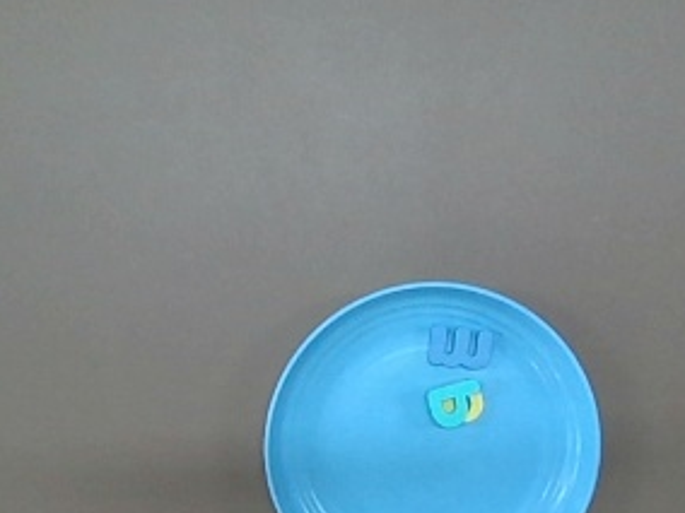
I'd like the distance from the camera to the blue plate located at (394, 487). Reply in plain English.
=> I'd estimate 558 millimeters.
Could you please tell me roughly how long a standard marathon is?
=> About 42 kilometres
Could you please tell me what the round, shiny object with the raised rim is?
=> It is a blue plate.
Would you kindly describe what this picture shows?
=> A blue plate holding a few small, colourful letter-shaped pieces sits on a plain grey-brown surface.
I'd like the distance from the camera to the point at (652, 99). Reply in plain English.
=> The camera is 561 millimeters from the point at (652, 99).
